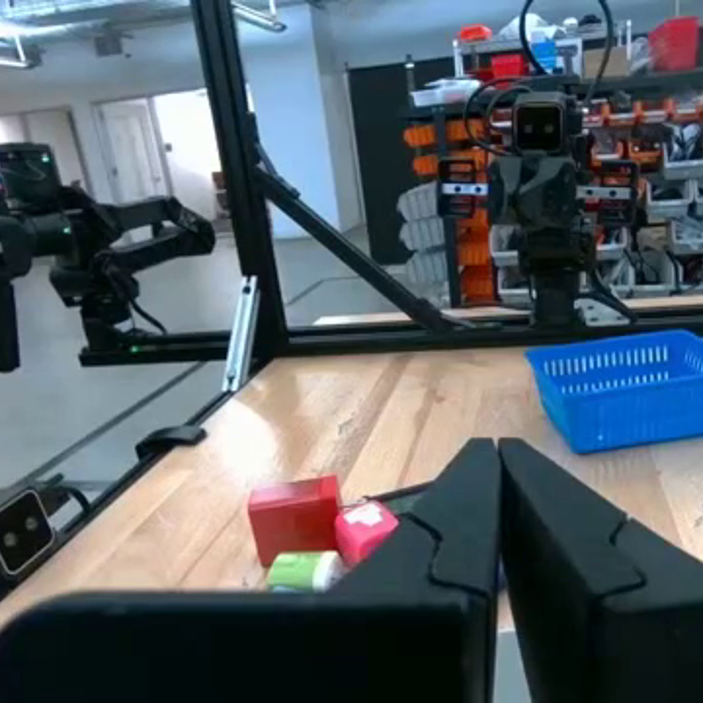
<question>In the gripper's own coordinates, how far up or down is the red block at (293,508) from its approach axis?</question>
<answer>down 16.7 cm</answer>
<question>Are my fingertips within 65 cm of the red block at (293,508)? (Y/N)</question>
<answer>Y</answer>
